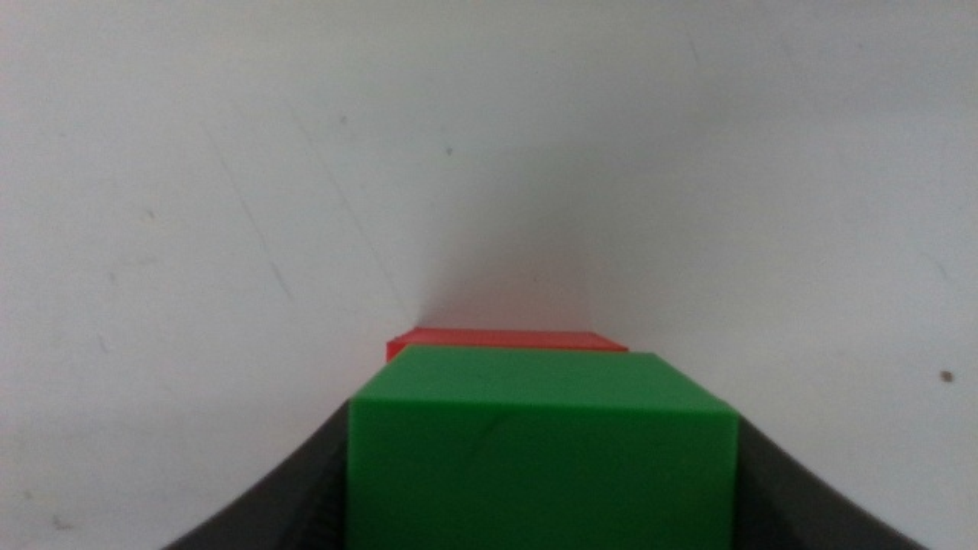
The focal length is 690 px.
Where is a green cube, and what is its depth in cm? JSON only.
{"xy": [538, 449], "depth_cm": 9.4}
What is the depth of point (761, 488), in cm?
8.8
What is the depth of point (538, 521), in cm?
9.5
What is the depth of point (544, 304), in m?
0.188
